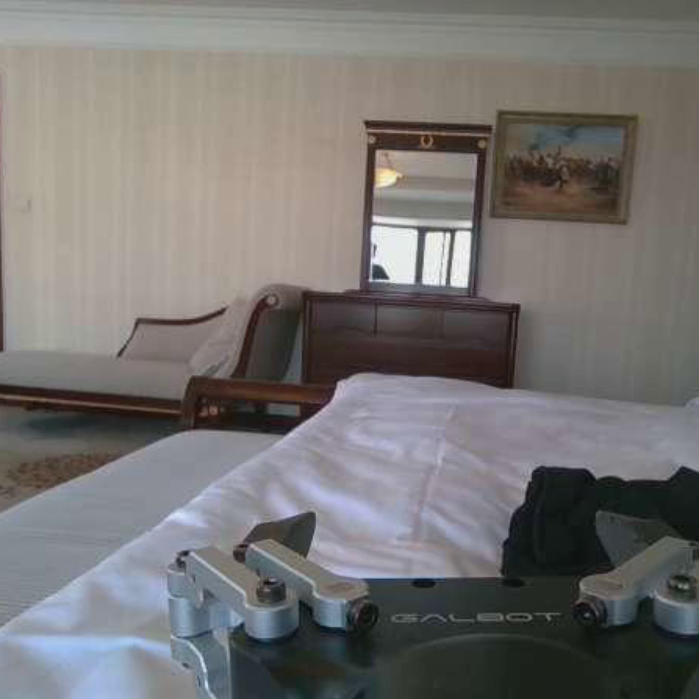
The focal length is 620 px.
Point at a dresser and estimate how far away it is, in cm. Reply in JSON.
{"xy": [360, 332], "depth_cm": 324.9}
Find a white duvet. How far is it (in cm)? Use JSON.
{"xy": [412, 468], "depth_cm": 85.7}
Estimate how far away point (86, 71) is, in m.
3.656
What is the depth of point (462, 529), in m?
0.635
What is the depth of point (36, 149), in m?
3.739
